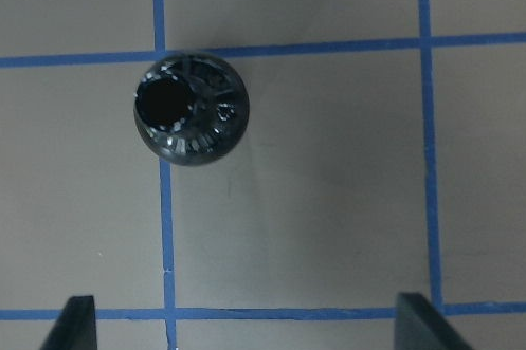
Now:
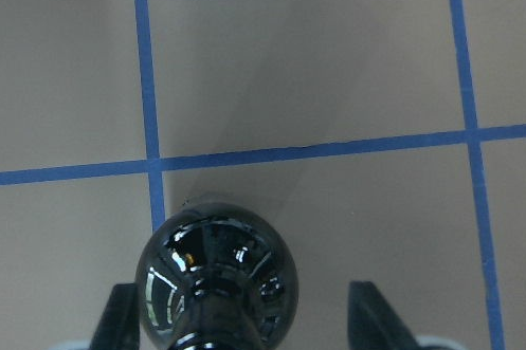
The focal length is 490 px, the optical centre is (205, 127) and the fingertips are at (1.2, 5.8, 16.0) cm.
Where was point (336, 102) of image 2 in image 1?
[312, 9]
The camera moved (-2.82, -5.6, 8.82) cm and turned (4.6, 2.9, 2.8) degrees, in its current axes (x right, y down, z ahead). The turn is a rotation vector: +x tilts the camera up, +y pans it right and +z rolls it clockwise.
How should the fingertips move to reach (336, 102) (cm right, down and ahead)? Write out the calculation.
Same point in image 1: (312, 9)
Lens distortion: small
Corrected for the turn = (312, 9) rotated by (-4.6, -2.9, -2.8) degrees = (280, 46)
Shift in x = 280 - 336 = -56 px
Pixels from centre = 280 - 205 = 75 px
Depth = (focal length · move right - pixels from centre · move ahead) / shift = (490 · (-2.82) - 75 · 8.82) / (-56) = (-1381.8 - 661.5) / (-56) = -2043.3 / (-56) = 36.5 cm
Right of the camera = (x - centre x) · depth / focal length = (336 - 205) · 36.5 / 490 = 9.8 cm
Down from the camera = (y - centre y) · depth / focal length = (102 - 127) · 36.5 / 490 = -1.9 cm
From the fingertips = (right, down, depth) - fingertips = (9.8, -1.9, 36.5) - (1.2, 5.8, 16.0) = (8.6, -7.7, 20.5) cm
Between the fingers? no
